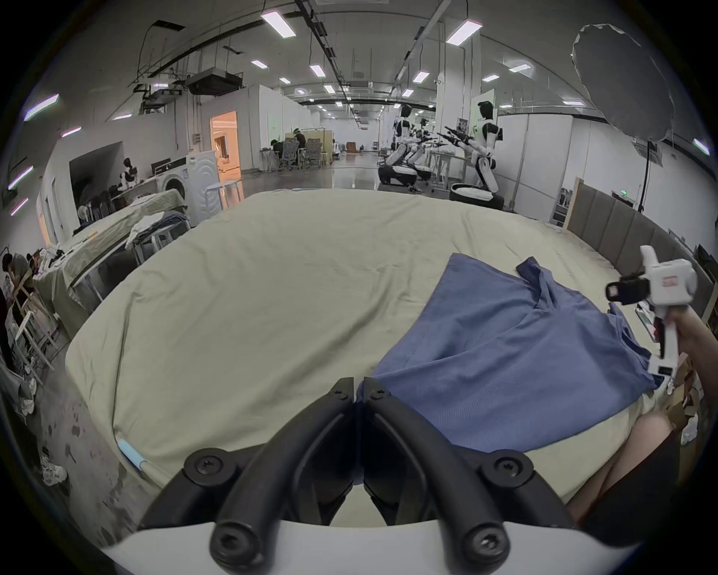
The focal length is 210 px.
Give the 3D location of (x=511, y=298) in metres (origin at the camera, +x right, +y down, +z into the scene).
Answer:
(0.267, 0.017, 0.313)

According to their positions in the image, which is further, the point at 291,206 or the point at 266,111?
the point at 266,111

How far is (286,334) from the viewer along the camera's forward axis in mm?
256

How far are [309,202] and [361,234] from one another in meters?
0.384

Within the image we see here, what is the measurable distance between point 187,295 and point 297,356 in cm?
26.4

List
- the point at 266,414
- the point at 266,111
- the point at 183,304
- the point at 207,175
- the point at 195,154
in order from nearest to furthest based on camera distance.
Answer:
the point at 266,414 → the point at 183,304 → the point at 195,154 → the point at 207,175 → the point at 266,111

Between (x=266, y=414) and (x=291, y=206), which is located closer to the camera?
(x=266, y=414)

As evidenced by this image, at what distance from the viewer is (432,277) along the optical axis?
372 millimetres

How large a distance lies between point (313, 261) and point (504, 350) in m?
0.354

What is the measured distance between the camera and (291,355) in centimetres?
22.9

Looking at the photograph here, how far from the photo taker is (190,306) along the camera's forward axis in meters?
0.283

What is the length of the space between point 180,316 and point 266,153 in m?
7.409

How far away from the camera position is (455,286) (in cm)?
34.3

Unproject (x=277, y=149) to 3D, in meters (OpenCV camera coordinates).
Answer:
(-2.557, -4.340, 5.387)

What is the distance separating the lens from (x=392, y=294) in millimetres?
326

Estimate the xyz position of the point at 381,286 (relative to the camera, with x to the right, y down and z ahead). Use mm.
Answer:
(36, -4, 344)

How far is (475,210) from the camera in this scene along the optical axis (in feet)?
2.806

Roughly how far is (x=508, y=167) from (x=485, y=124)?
62.97 inches

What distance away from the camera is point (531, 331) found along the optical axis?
246mm

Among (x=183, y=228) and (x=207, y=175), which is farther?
(x=207, y=175)

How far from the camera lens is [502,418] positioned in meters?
0.129

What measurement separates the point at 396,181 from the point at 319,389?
13.232 ft

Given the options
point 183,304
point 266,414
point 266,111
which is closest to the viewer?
point 266,414
